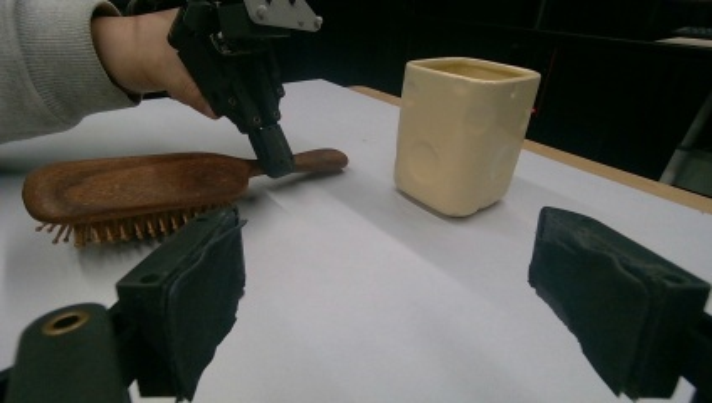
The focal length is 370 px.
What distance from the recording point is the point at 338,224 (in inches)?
11.09

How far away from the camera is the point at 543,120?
1.82m

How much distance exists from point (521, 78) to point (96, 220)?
293 millimetres

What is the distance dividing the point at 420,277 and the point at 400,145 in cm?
11.8

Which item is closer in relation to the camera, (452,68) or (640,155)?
(452,68)

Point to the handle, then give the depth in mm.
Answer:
(306, 158), 327 mm

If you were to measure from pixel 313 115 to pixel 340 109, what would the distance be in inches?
1.90

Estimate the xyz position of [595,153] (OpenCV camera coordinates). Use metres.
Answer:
(0.984, -0.195, 1.487)

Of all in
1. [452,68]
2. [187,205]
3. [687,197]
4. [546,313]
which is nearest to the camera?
[546,313]

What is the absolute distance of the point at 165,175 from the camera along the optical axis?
9.74 inches

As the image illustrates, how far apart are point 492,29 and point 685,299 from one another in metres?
1.28

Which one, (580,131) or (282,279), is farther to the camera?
(580,131)

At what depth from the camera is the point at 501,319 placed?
20.6 cm

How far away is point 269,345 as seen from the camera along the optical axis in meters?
0.18

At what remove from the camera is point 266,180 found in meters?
0.34

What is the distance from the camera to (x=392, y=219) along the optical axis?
0.956 feet

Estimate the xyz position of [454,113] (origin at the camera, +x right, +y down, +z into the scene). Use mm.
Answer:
(68, -60, 251)

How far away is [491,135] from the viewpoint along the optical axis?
256 mm
